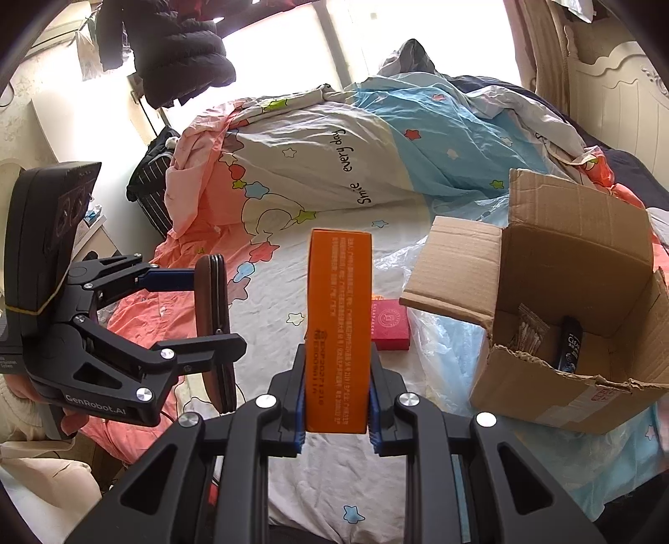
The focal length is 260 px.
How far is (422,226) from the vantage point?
0.51 m

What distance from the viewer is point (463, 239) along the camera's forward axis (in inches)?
9.25

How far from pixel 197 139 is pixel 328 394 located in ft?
2.48

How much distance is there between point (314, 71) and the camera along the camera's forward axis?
985 mm

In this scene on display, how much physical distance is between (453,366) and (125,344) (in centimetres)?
33.8

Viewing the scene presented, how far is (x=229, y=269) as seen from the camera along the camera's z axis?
0.59 meters

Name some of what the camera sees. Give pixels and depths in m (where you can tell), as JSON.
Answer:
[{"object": "bed", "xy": [320, 171], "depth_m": 0.554}, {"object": "crumpled clear plastic bag", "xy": [435, 334]}, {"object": "orange box", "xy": [339, 330], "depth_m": 0.088}, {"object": "dark tube", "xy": [568, 343]}, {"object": "red box", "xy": [389, 326], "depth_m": 0.339}, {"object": "open cardboard box", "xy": [585, 293]}]

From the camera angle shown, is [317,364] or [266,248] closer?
[317,364]

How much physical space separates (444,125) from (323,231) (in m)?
0.54

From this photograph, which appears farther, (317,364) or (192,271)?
(192,271)

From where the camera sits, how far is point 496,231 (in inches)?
9.13

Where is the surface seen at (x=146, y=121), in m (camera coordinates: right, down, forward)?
(-1.278, -1.115, 1.107)

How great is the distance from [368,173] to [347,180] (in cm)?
5.1

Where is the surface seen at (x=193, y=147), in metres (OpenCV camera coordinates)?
(-0.401, -0.394, 0.566)

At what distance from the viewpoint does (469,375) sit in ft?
0.94

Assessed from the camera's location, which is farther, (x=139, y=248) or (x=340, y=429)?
(x=139, y=248)

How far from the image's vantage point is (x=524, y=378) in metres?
0.16

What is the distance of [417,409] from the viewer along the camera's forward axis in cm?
7.3
